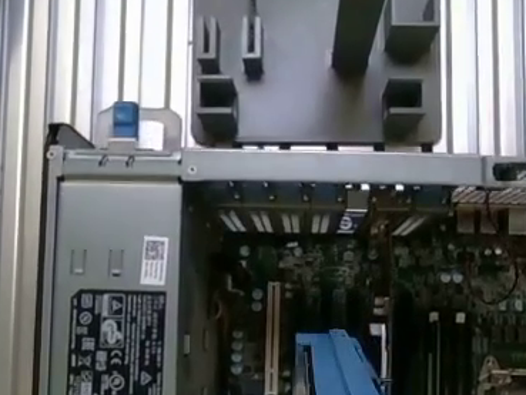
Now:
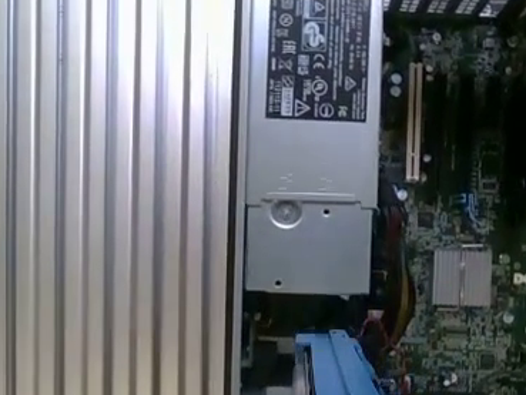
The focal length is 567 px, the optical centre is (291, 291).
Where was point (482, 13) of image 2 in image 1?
[339, 230]
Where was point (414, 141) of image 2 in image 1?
[272, 358]
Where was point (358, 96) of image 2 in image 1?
[153, 390]
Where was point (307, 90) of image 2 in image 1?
[104, 385]
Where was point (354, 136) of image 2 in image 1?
out of view
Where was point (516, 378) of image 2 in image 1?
out of view
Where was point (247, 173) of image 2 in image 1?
out of view
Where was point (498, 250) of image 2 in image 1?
out of view
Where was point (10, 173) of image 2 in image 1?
out of view
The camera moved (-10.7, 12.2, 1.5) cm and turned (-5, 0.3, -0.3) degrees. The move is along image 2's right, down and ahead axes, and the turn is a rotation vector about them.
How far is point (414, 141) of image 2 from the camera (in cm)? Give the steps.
Same point in image 1: (272, 358)
Lens distortion: small
Without the rotation = (272, 358) rotated by (5, -0.3, 0.3) degrees = (269, 308)
Disparity in y = 308 − 141 = 167 px
Pixels from centre = 308 − 291 = 17 px
Depth = (focal length × move down − pixels from centre × move ahead) / disparity = (567 × 12.2 − 17 × 1.5) / 167 = (6917.4 − 25.5) / 167 = 6891.9 / 167 = 41.3 cm
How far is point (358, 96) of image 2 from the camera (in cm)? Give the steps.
Same point in image 1: (153, 390)
Lens distortion: small
Without the rotation = (153, 390) rotated by (5, -0.3, 0.3) degrees = (151, 339)
Disparity in y = 339 − 96 = 243 px
Pixels from centre = 339 − 291 = 48 px
Depth = (focal length × move down − pixels from centre × move ahead) / disparity = (567 × 12.2 − 48 × 1.5) / 243 = (6917.4 − 72) / 243 = 6845.4 / 243 = 28.2 cm
